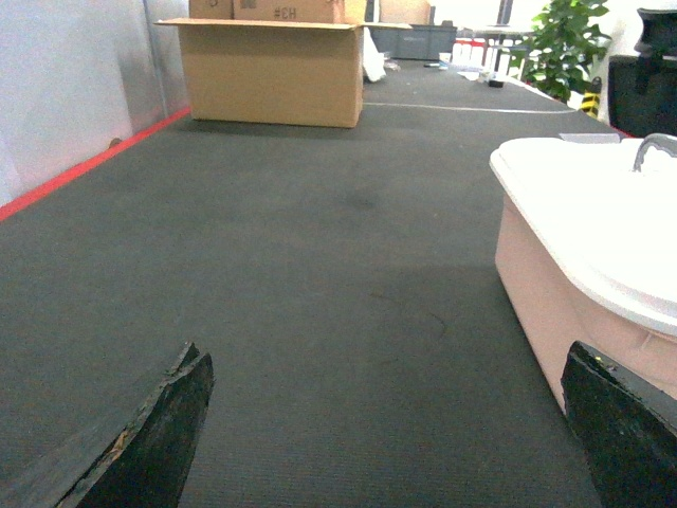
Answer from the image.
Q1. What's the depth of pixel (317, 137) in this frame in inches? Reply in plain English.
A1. Pixel (317, 137) sits 41.8 in from the camera.

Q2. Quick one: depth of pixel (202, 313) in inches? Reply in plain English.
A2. The range from the camera to pixel (202, 313) is 17.9 in.

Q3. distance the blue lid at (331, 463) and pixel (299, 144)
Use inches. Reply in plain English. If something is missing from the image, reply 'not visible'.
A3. not visible

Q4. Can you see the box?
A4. yes

